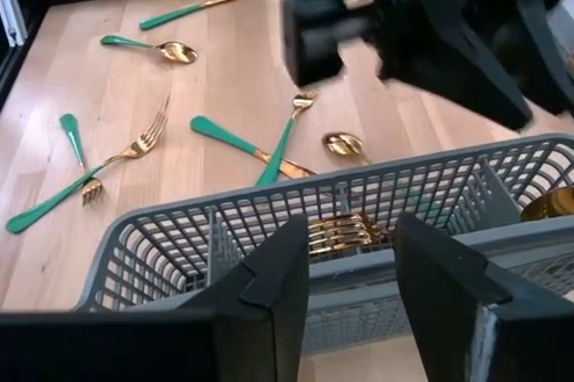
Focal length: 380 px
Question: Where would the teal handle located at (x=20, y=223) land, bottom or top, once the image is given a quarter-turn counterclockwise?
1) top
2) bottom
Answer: 2)

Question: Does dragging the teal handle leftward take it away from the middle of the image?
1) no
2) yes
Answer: 2)

